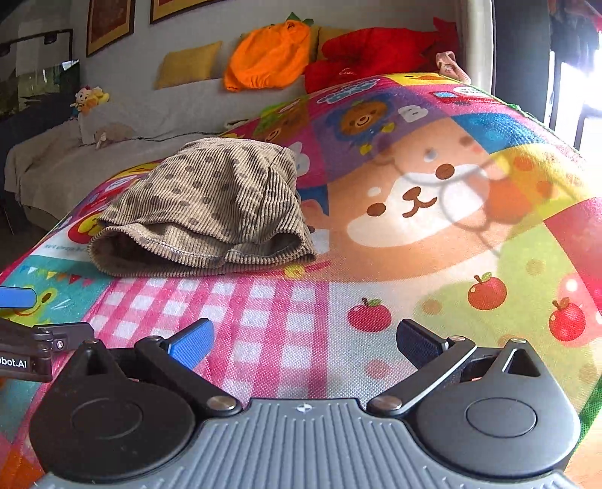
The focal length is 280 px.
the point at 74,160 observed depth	995 mm
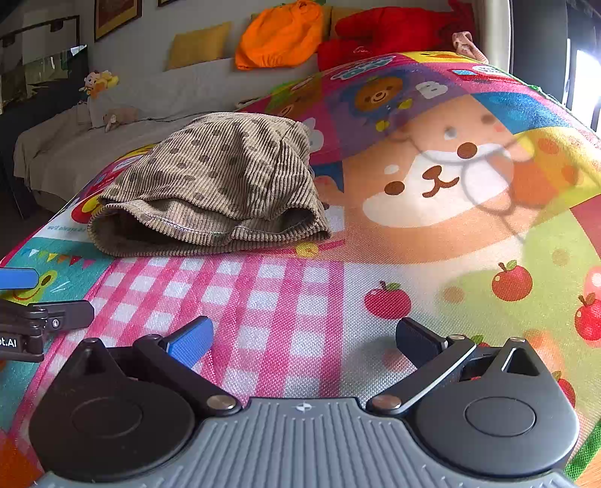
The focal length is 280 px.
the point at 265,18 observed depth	897 mm
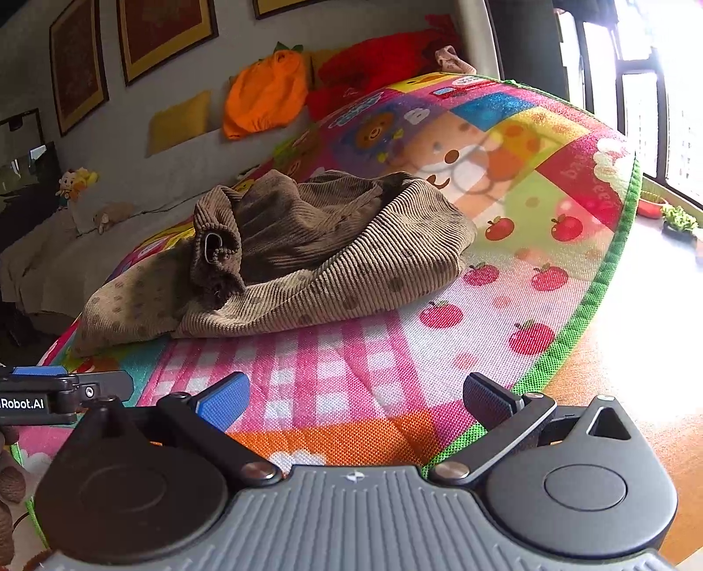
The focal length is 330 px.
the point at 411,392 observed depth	172 mm
